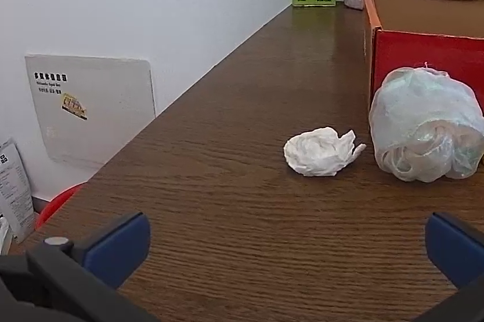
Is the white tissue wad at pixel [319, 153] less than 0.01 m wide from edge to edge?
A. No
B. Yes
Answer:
A
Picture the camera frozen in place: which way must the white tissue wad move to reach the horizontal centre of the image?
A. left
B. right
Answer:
A
